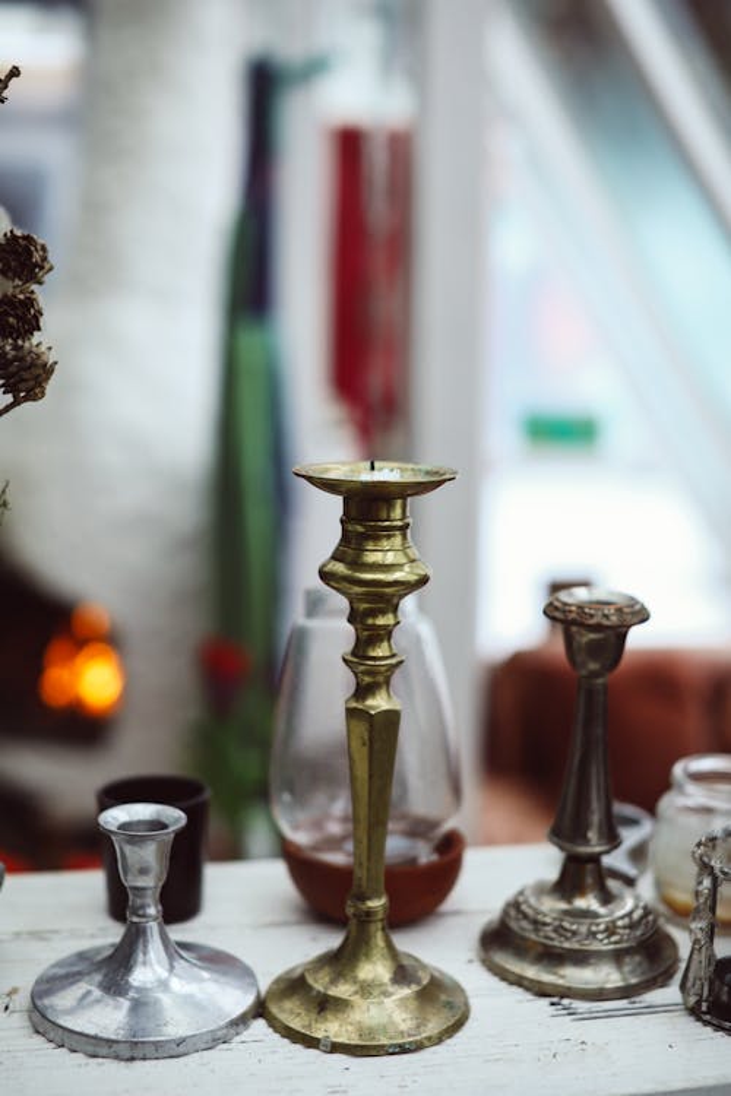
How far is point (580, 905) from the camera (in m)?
0.875
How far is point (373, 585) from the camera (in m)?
0.792
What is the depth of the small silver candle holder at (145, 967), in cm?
79.0
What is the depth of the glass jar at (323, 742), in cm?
93.9
